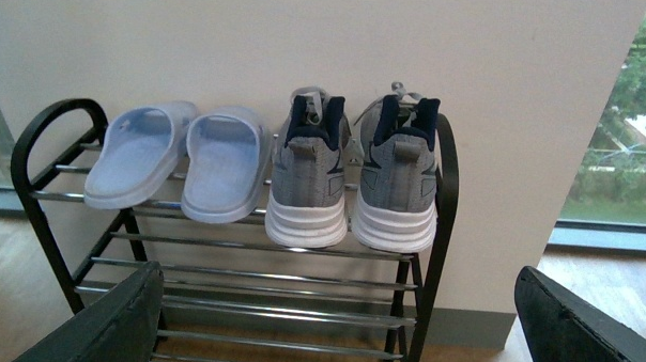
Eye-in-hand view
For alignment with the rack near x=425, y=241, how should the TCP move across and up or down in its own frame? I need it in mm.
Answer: right by 103 millimetres; down by 178 millimetres
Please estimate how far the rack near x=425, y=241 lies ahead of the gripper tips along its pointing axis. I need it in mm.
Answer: approximately 239 millimetres
